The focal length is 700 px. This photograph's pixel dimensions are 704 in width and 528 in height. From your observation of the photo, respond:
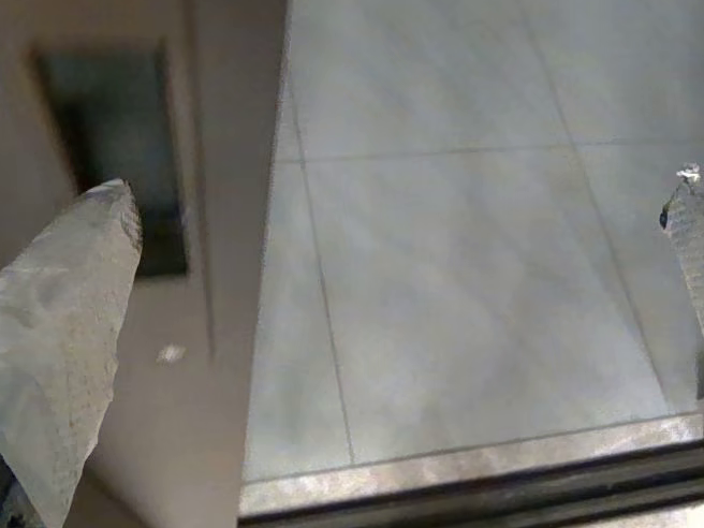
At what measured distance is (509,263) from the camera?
134.6cm

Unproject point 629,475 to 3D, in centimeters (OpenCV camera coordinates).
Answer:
(45.5, 34.7, 116.1)

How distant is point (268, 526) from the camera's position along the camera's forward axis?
1.09m

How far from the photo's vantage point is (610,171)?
1471 millimetres

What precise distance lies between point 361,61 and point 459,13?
0.28m

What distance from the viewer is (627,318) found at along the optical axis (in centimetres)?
133.6

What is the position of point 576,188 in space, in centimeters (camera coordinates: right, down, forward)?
(46.3, -15.8, 144.0)

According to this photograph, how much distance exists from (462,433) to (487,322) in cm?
21.0

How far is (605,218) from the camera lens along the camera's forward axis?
1422mm

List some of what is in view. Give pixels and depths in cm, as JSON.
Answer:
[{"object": "balcony floor", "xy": [472, 166], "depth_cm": 142.1}]

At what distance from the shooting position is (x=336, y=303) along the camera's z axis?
4.143 ft

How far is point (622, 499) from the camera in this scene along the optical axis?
44.63 inches

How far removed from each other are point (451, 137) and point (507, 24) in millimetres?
358

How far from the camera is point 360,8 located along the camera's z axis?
60.53 inches

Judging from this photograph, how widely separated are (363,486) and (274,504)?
14.6 centimetres
